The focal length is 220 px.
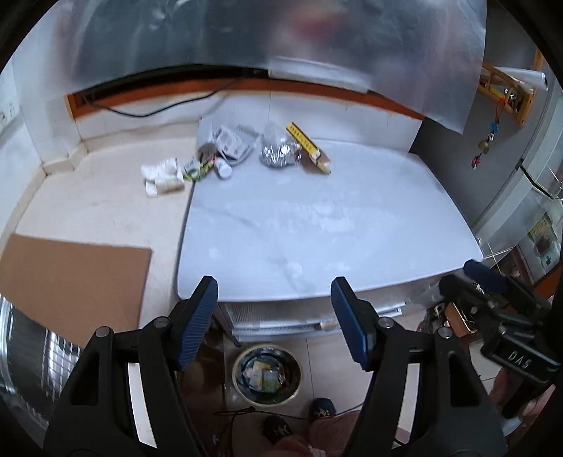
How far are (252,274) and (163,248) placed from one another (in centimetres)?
13.0

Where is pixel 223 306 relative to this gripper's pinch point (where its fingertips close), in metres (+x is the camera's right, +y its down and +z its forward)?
(-0.072, 0.078, 0.145)

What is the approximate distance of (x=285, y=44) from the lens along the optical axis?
320 millimetres

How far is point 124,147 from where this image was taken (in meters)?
0.45

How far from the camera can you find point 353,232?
34.4cm

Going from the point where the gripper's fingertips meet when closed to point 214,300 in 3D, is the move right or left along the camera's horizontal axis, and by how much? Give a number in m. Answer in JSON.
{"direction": "left", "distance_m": 0.034}

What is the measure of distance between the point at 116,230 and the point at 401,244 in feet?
1.59

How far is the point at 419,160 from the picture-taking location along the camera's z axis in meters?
0.57

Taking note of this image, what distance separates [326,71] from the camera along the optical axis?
370mm

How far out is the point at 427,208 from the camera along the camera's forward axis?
41.8 cm

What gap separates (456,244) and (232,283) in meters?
0.47

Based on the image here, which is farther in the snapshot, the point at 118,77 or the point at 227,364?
the point at 227,364

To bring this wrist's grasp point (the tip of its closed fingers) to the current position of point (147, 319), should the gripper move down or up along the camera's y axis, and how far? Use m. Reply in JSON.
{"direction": "down", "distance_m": 0.077}

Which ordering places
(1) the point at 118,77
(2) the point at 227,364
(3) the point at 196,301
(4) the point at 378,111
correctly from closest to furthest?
(3) the point at 196,301 → (1) the point at 118,77 → (4) the point at 378,111 → (2) the point at 227,364

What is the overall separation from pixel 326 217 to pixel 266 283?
6.07 inches

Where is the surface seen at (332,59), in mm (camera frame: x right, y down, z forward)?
(117, -339, 347)

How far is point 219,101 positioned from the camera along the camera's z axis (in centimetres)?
42.6

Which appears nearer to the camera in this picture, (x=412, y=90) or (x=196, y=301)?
(x=196, y=301)

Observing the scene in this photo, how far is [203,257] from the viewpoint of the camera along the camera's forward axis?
0.28 m

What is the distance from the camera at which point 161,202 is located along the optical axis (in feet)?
1.09

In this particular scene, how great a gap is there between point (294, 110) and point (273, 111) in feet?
0.16

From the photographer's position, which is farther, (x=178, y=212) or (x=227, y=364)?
(x=227, y=364)

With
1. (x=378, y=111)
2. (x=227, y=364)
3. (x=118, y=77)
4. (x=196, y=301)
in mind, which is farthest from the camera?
(x=227, y=364)

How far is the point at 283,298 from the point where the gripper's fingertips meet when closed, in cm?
14.4

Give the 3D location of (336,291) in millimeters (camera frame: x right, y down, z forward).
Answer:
(32, 36, 108)

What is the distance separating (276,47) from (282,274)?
1.354 ft

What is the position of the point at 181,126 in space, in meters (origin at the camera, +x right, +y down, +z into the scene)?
(-0.231, -0.235, 0.457)
